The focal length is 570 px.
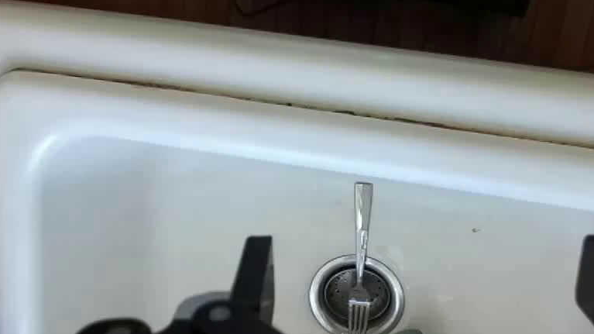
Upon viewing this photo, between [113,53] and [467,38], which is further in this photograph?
[467,38]

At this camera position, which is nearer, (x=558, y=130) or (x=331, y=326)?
(x=558, y=130)

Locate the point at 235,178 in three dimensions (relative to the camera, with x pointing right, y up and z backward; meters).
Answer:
(-0.070, -0.014, -0.653)

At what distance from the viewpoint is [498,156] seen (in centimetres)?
42.8

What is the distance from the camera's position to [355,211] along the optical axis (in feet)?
2.085

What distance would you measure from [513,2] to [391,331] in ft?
2.799

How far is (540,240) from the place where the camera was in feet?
1.955

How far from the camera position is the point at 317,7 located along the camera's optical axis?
4.443ft

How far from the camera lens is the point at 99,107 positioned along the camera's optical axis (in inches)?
18.20

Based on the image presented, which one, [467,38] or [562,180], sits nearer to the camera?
[562,180]

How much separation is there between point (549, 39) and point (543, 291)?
0.849m

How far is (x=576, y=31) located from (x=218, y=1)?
0.829 metres

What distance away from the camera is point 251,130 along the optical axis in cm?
44.5

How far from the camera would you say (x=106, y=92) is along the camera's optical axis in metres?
0.459

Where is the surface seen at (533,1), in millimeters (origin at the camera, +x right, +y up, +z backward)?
(527, 369, -1266)

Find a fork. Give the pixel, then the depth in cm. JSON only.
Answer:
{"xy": [360, 237], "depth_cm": 64.1}

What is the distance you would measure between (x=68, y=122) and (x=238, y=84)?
0.143 metres

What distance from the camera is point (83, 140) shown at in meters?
0.501
